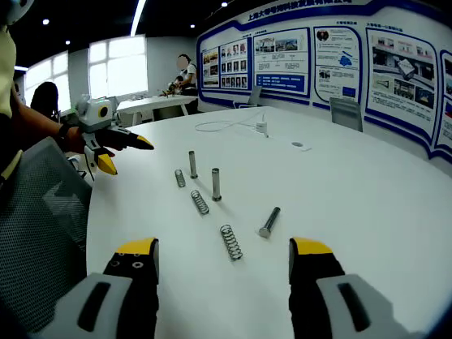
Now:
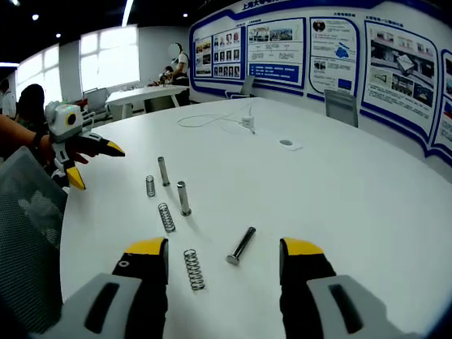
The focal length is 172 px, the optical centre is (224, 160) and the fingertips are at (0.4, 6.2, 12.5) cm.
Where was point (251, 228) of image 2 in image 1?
[277, 208]
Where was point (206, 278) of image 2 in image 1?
[242, 249]
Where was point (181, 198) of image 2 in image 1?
[214, 184]
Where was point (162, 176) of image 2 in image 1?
[191, 169]
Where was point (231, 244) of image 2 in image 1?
[260, 221]
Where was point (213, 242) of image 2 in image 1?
[244, 221]
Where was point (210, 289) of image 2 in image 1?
[245, 260]
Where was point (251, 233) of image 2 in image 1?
[277, 212]
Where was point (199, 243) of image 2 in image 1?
[232, 222]
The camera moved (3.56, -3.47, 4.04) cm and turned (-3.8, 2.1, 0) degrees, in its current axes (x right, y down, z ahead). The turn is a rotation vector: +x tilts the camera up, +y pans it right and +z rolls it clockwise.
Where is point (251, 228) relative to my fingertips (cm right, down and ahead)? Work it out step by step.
Match in image 1: (277, 208)
Lens distortion: small
Corrected for the turn = (277, 208) rotated by (3.8, -2.1, 0) degrees = (269, 195)
Shift in y = 195 − 228 = -33 px
Pixels from centre = 195 − 160 = 35 px
Depth = (focal length × move down − pixels from centre × move ahead) / shift = (172 × (-3.47) − 35 × 4.04) / (-33) = (-596.84 − 141.4) / (-33) = -738.24 / (-33) = 22.4 cm
Right of the camera ≈ 3.8 cm
Down from the camera ≈ 9.4 cm
From the fingertips = (right, down, depth) − fingertips = (3.8, 9.4, 22.4) − (0.4, 6.2, 12.5) = (3.4, 3.2, 9.9) cm
Between the fingers? no
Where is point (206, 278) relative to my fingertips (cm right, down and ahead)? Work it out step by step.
Match in image 1: (242, 249)
Lens distortion: too large to triangulate
Depth by eye ≈ 16.2 cm
Right of the camera ≈ -2.1 cm
Down from the camera ≈ 13.5 cm
From the fingertips = (right, down, depth) − fingertips = (-2.1, 13.5, 16.2) − (0.4, 6.2, 12.5) = (-2.5, 7.3, 3.7) cm
Between the fingers? no
